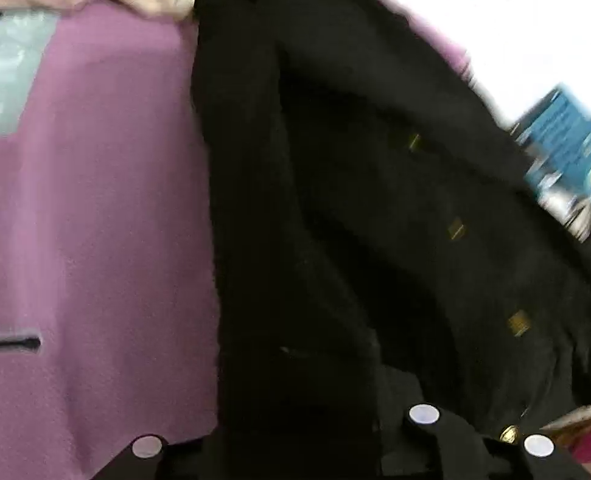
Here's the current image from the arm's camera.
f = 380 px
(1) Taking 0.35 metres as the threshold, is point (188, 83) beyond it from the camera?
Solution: no
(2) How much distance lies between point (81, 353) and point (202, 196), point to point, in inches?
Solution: 3.6 inches
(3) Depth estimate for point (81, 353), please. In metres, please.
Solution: 0.114 metres
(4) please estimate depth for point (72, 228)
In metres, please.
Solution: 0.134 metres
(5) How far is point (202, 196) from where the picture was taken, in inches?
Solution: 6.9 inches
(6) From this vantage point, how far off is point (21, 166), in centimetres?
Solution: 13.1 centimetres
